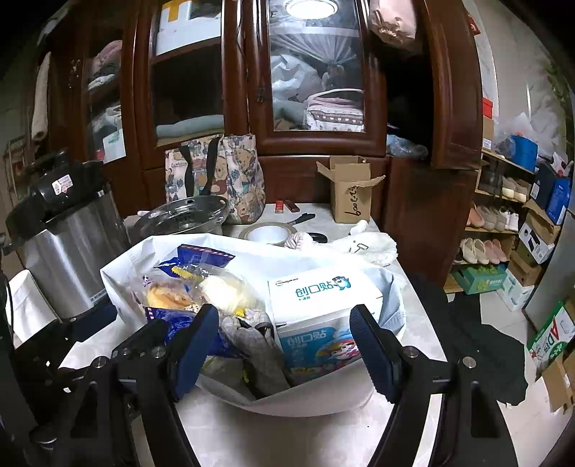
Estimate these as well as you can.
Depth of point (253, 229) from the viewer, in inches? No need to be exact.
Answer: Depth: 16 inches.
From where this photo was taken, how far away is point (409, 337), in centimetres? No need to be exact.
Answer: I'd say 23 centimetres.
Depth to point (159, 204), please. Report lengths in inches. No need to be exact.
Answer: About 27 inches from the camera.
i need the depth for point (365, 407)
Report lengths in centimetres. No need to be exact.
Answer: 17 centimetres from the camera.
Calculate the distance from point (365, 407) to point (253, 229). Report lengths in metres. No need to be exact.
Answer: approx 0.34 metres
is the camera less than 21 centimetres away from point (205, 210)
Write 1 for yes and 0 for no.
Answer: 0
